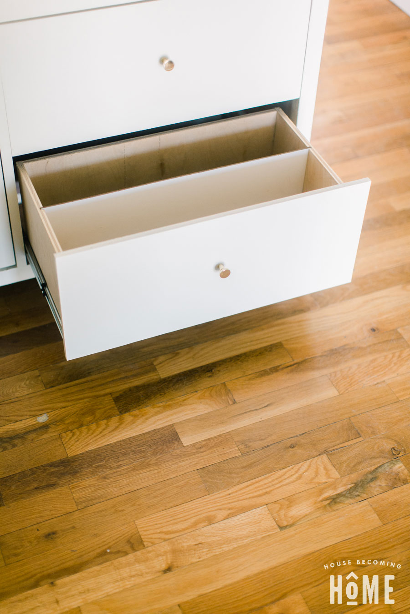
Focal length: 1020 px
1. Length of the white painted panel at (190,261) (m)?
0.69 meters
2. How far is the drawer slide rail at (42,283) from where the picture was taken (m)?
2.42 meters
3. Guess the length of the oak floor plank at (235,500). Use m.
0.45 meters
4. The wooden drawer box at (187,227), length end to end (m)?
0.78 meters
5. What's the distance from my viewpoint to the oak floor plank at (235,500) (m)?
2.28 meters
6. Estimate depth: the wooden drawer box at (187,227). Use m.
2.17 meters
